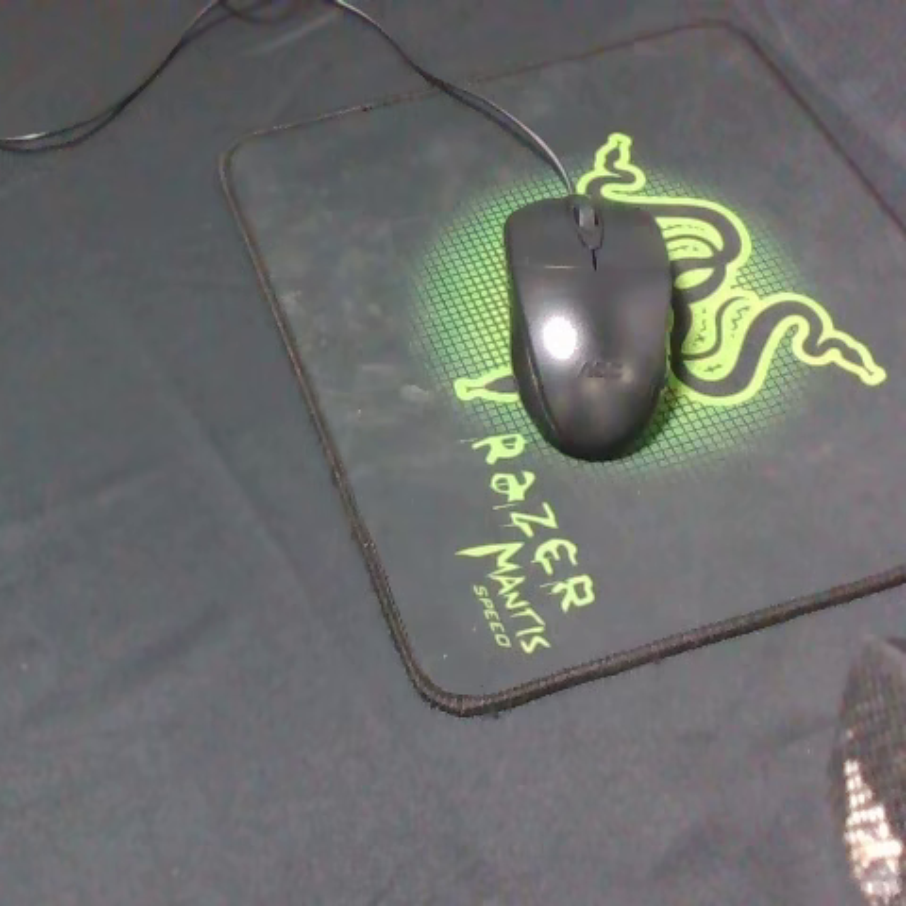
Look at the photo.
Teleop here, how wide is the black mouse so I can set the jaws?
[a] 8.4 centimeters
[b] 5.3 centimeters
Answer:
b
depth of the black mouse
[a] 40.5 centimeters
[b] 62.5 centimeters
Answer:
a
